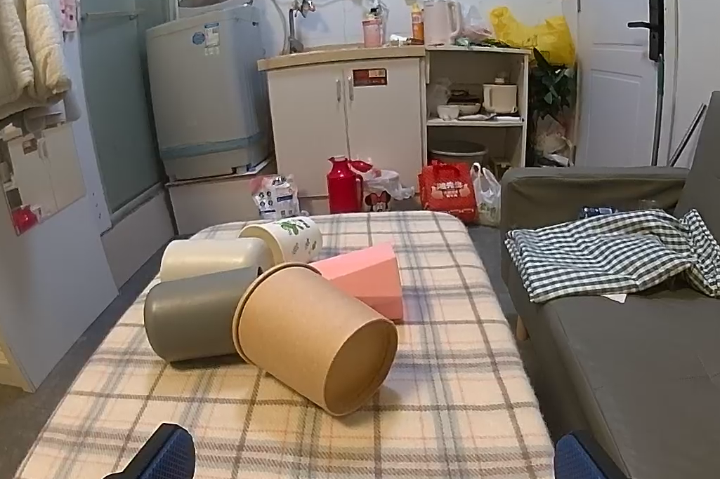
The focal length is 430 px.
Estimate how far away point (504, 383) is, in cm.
31.2
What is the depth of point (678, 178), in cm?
95.2
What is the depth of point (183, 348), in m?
0.325
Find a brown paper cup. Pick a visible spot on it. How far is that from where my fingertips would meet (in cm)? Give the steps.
Where the fingertips would meet: at (380, 424), depth ≈ 12.9 cm
Brown paper cup: at (296, 325), depth ≈ 27.3 cm
Ahead = object depth - fingertip depth = 27.3 - 12.9 = 14.4 cm
Right of the fingertips ≈ -5.2 cm
Down from the fingertips ≈ -2.3 cm
Distance = √(ahead² + right² + down²) = √(14.4² + (-5.2)² + (-2.3)²) = 15.5 cm
